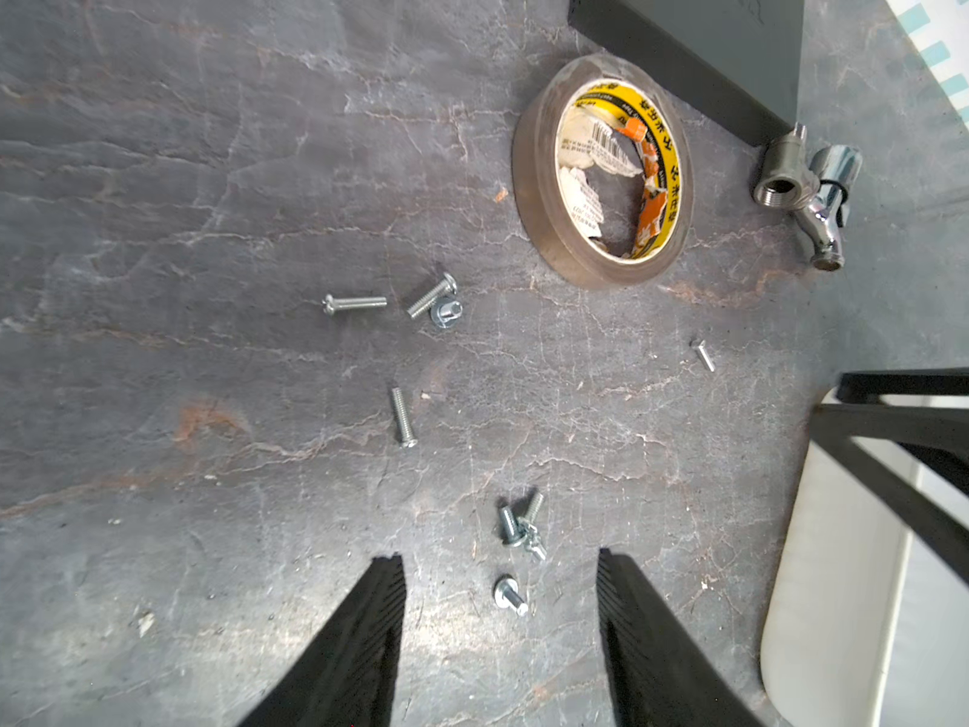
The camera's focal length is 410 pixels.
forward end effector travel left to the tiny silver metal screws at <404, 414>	6.8cm
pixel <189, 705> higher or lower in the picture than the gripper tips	lower
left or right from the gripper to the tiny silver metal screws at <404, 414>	left
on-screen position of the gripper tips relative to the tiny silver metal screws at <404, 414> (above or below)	below
